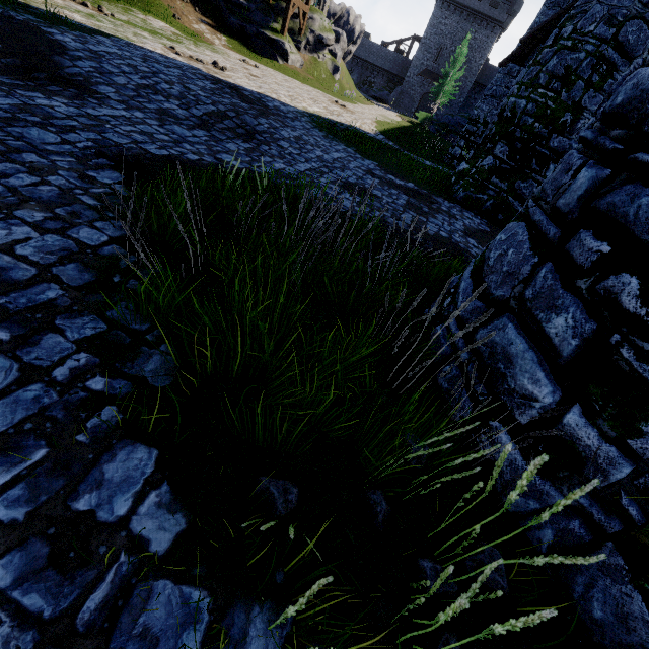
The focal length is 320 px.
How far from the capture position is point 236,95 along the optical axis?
9.95m

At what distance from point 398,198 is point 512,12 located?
57.6 metres

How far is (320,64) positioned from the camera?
87.8 feet

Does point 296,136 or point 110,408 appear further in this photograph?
point 296,136

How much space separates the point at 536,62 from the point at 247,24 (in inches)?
781

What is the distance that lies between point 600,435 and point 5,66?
32.0ft

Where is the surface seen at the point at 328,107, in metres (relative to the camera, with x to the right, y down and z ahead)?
(0.17, -10.57, 15.84)

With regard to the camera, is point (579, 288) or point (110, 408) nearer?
point (110, 408)

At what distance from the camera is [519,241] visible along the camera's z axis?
9.93ft

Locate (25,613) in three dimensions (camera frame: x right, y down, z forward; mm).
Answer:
(-1226, 1184, 1332)

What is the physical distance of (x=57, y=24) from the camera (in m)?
7.75

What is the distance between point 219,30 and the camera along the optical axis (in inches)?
818

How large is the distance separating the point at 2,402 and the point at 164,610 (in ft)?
4.80

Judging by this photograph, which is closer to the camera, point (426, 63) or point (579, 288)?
point (579, 288)

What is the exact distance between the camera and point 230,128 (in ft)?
25.7

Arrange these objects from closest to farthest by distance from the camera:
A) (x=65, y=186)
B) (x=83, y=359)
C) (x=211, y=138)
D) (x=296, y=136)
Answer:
(x=83, y=359)
(x=65, y=186)
(x=211, y=138)
(x=296, y=136)

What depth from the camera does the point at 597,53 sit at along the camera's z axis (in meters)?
8.97

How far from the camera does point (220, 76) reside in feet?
36.0

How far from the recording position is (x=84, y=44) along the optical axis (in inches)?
295

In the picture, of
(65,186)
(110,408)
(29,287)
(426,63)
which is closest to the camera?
(110,408)

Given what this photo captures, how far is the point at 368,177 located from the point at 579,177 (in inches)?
294

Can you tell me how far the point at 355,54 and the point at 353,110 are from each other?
47647mm

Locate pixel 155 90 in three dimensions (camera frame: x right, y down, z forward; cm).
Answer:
(-387, -536, 744)
